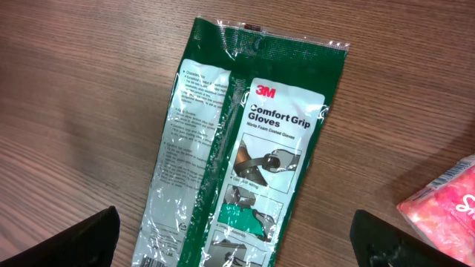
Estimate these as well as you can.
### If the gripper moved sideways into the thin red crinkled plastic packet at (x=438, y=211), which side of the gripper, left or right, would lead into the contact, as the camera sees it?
right

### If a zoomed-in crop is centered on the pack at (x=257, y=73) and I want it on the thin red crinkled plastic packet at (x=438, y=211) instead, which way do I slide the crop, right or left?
right

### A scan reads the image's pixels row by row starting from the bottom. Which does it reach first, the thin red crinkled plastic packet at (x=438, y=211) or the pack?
the thin red crinkled plastic packet

